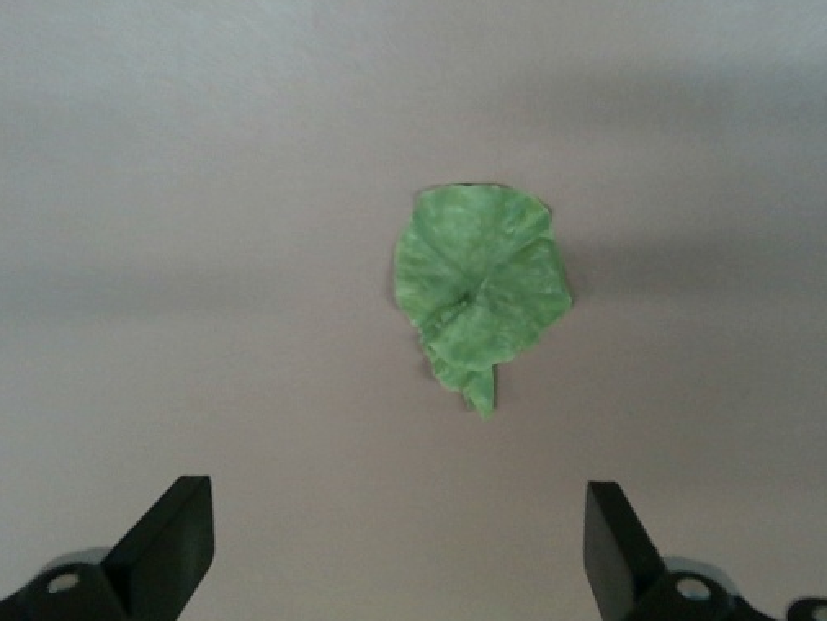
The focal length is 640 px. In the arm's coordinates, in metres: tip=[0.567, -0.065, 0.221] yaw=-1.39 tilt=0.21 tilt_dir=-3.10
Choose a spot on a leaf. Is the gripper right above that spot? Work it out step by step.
Leaf: at (479, 273)
Spot straight below the gripper: (432, 267)
Gap right in the image: about 0.028 m
Gap up in the image: about -0.003 m
Image right, in the arm's axes = (cos(yaw), sin(yaw)) = (cos(-1.39), sin(-1.39)) = (0.180, -0.984)
Image up, in the arm's axes = (-sin(yaw), cos(yaw)) = (0.984, 0.180)
Move = gap right * image right + gap up * image up = 0.028 * (0.180, -0.984) + (-0.003) * (0.984, 0.180) = (0.002, -0.028) m
Goal = tip + move = (0.567, -0.065) + (0.002, -0.028) = (0.569, -0.093) m
Length of the move = sqrt(0.002^2 + (-0.028)^2) = 0.028 m
Lined up (within 0.02 m)? 0.028 >= 0.02, so no
